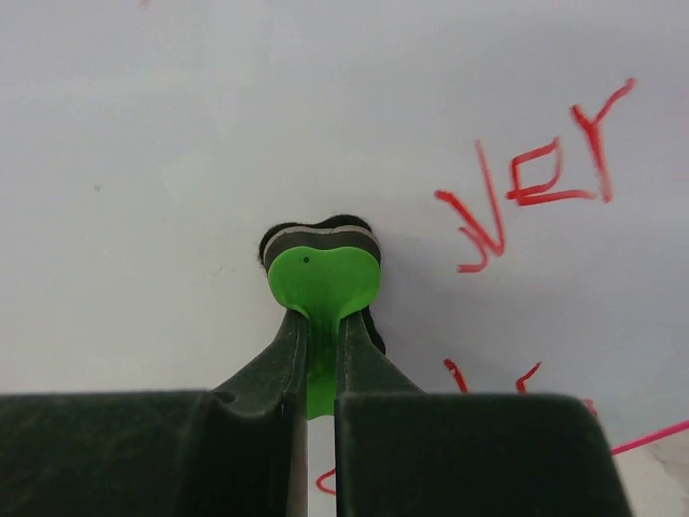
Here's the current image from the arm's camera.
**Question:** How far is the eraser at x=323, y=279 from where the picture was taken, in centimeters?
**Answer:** 12.0 cm

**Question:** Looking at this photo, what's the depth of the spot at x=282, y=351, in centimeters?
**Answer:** 9.7 cm

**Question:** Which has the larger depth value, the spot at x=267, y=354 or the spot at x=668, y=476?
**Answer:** The spot at x=668, y=476

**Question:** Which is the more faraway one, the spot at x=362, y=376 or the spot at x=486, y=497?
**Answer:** The spot at x=362, y=376

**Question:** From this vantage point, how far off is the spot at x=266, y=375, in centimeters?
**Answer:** 8.4 cm

